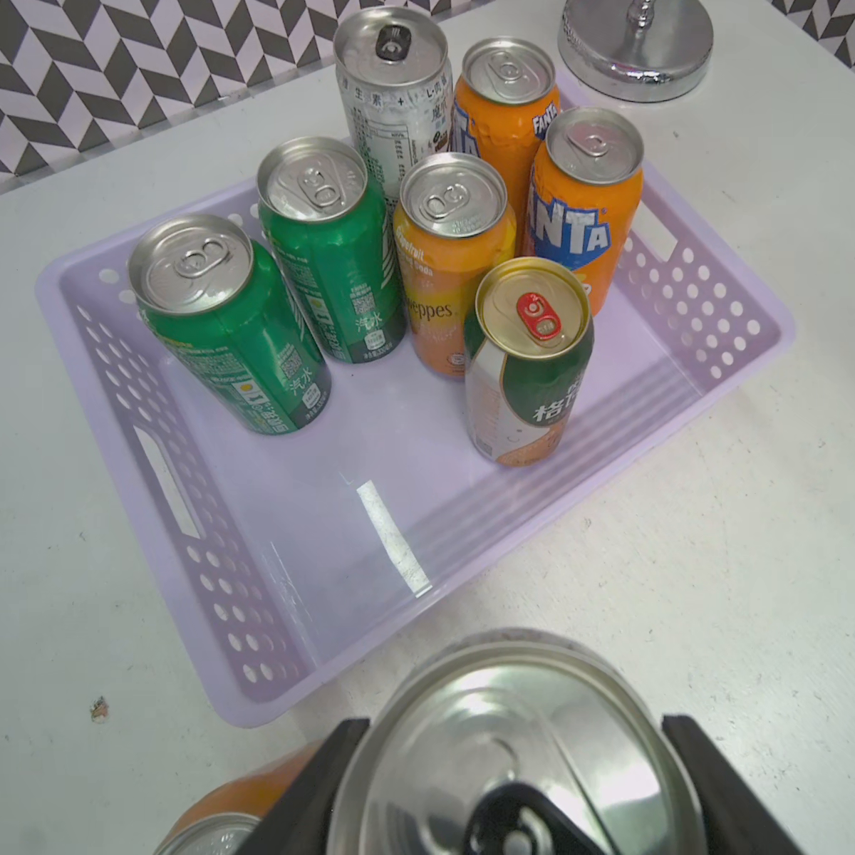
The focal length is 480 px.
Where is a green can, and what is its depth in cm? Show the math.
Location: (217, 304)
Opposite edges: (187, 367), (281, 278)
Apparent size = √((281 − 187)² + (367 − 278)²) = 129 px
True size ≈ 6.3 cm
Distance = focal length × true size / apparent size = 480 × 6.3 / 129 = 23.4 cm
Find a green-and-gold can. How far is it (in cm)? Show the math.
Location: (531, 328)
Opposite edges: (467, 362), (588, 360)
Apparent size = √((588 − 467)² + (362 − 360)²) = 121 px
True size ≈ 5.9 cm
Distance = focal length × true size / apparent size = 480 × 5.9 / 121 = 23.4 cm
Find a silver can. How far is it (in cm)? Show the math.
Location: (392, 66)
Opposite edges: (346, 113), (453, 95)
Apparent size = √((453 − 346)² + (113 − 95)²) = 109 px
True size ≈ 5.5 cm
Distance = focal length × true size / apparent size = 480 × 5.5 / 109 = 24.2 cm
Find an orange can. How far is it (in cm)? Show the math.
Location: (588, 164)
Opposite edges: (530, 186), (630, 222)
Apparent size = √((630 − 530)² + (222 − 186)²) = 106 px
True size ≈ 6.1 cm
Distance = focal length × true size / apparent size = 480 × 6.1 / 106 = 27.6 cm
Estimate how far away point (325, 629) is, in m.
0.282
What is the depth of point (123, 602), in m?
0.281
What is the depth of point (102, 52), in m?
0.370
